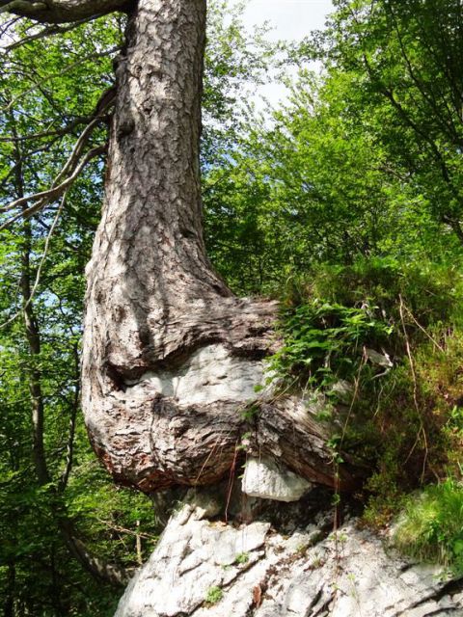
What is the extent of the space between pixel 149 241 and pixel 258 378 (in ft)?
4.00

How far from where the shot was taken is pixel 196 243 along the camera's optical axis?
2990 mm

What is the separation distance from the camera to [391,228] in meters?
10.0

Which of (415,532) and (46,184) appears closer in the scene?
(415,532)

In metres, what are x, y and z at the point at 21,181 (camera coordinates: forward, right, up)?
(9.22, -4.47, 2.70)

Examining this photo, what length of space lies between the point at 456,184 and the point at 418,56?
2.83 metres

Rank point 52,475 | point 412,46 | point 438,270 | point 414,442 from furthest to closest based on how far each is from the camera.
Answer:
1. point 52,475
2. point 412,46
3. point 438,270
4. point 414,442

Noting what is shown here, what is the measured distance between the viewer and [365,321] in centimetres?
223

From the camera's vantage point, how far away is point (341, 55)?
27.0ft

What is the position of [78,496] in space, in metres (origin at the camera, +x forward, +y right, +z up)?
(7.25, -2.56, -3.16)

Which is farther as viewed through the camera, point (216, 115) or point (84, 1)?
point (216, 115)

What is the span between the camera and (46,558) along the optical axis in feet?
29.5

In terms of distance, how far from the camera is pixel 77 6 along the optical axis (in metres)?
3.68

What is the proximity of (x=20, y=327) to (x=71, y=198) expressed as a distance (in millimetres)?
2922

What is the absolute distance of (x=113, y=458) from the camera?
2400 millimetres

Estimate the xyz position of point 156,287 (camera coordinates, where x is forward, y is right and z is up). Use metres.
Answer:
(2.68, -0.46, 0.13)

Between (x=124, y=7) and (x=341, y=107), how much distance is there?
24.8 feet

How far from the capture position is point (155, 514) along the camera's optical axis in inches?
102

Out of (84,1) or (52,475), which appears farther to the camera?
(52,475)

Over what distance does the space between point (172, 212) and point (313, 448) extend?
1.87m

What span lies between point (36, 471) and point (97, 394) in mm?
7198

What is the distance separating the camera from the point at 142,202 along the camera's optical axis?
3.03m

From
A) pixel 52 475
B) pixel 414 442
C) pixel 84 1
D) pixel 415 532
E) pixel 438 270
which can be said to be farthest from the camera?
pixel 52 475
